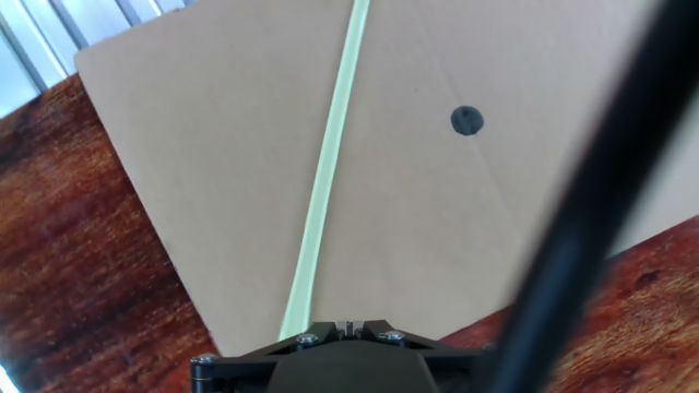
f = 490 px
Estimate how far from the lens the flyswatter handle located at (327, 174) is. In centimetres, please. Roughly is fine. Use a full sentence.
The range from the camera to the flyswatter handle located at (327, 174) is 35 centimetres.
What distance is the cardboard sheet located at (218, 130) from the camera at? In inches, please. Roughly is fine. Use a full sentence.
From where the picture was taken, the cardboard sheet located at (218, 130) is about 13 inches away.
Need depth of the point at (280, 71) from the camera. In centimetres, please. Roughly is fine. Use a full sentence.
The estimated depth of the point at (280, 71) from the camera is 34 centimetres.
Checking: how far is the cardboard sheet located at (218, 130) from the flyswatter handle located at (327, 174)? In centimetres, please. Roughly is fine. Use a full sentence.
In the real scene, the cardboard sheet located at (218, 130) and the flyswatter handle located at (327, 174) are separated by 8 centimetres, point to point.
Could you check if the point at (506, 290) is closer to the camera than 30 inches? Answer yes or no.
yes
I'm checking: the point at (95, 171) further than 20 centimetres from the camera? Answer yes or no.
yes
